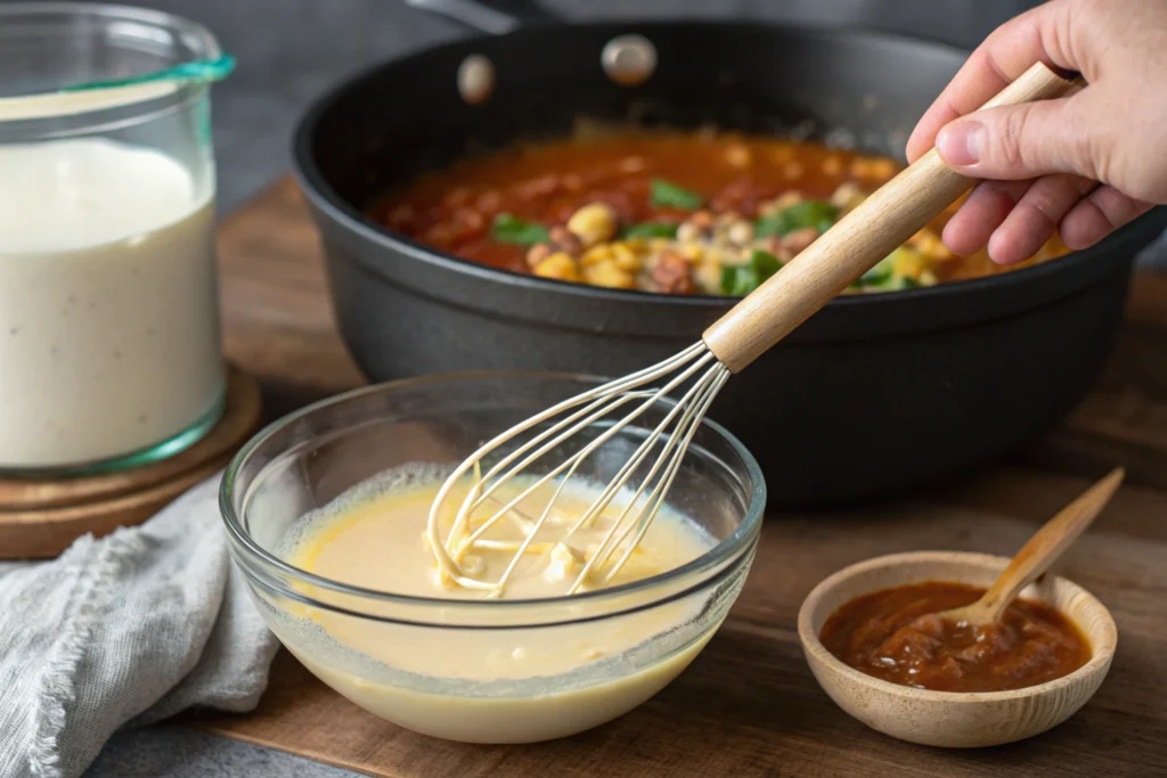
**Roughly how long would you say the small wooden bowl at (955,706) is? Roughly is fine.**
I'd put the small wooden bowl at (955,706) at 94 mm.

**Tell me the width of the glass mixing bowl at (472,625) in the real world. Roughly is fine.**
153 mm

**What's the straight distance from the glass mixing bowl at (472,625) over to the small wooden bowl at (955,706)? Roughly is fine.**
About 149 mm.

